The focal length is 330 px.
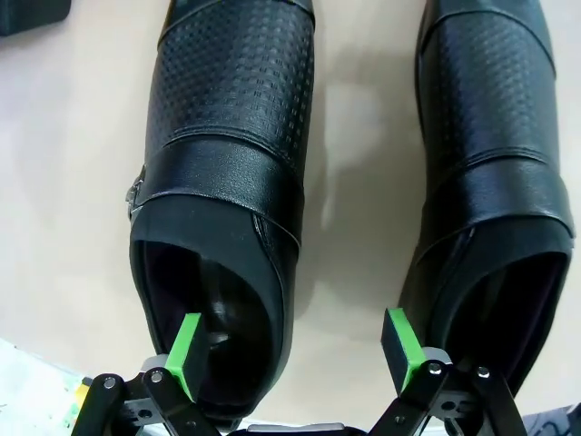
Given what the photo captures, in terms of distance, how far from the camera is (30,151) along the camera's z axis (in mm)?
213

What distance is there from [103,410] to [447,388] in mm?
104

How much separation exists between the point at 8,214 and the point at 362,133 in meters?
0.326

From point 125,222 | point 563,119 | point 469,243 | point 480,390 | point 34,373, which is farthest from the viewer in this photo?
point 34,373

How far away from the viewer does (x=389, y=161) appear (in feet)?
0.605

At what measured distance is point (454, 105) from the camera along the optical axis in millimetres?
125

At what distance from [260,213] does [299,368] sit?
0.597ft

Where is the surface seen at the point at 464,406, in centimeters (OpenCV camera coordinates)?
(5.5, 5.7, 8.3)

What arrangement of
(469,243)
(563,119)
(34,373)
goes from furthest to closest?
1. (34,373)
2. (563,119)
3. (469,243)

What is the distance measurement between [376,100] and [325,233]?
8.6 centimetres

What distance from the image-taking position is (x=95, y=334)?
27.1 cm

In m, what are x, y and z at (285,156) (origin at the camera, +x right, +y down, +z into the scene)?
(-0.002, -0.026, 0.122)

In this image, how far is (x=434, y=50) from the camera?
13.3 cm

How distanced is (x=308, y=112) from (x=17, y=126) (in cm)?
25.5

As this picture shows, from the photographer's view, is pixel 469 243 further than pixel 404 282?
No

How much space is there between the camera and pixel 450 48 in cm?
12.3

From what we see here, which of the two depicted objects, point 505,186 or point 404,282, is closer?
point 505,186

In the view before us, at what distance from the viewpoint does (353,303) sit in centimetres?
22.0

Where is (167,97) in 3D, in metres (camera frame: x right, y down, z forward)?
(-0.053, -0.056, 0.130)

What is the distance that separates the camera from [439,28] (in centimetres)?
12.6

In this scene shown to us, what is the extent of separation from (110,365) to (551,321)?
14.42 inches

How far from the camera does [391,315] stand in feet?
0.414

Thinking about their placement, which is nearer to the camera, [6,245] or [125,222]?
[125,222]
